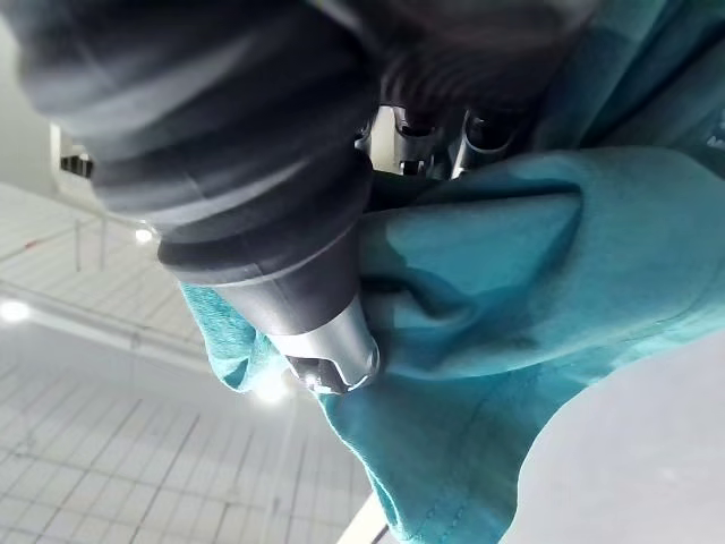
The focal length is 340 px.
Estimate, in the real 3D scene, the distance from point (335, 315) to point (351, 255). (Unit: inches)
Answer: The distance is about 0.5 inches.
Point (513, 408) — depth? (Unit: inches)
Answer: Estimated at 4.6 inches.
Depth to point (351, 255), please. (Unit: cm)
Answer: Around 7.0 centimeters.
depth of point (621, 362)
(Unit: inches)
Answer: About 4.4 inches from the camera.
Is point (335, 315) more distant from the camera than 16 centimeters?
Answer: no
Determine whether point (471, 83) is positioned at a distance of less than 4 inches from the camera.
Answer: yes
